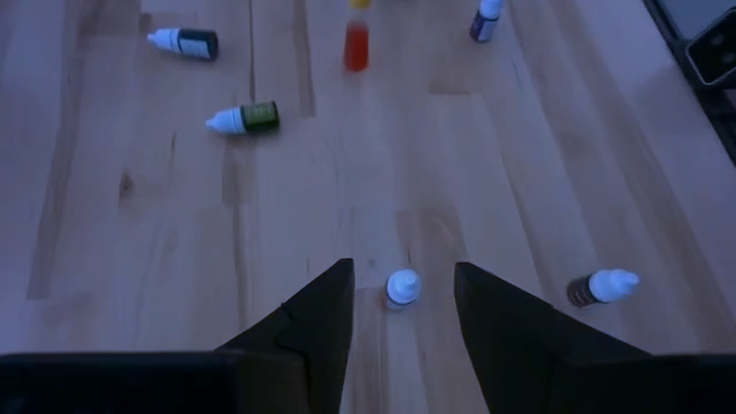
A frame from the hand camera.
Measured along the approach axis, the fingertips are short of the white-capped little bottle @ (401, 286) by eight centimetres.
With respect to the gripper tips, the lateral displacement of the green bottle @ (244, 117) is ten centimetres left.
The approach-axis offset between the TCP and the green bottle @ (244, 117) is sixteen centimetres.
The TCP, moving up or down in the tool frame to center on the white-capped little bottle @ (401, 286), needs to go five centimetres down.
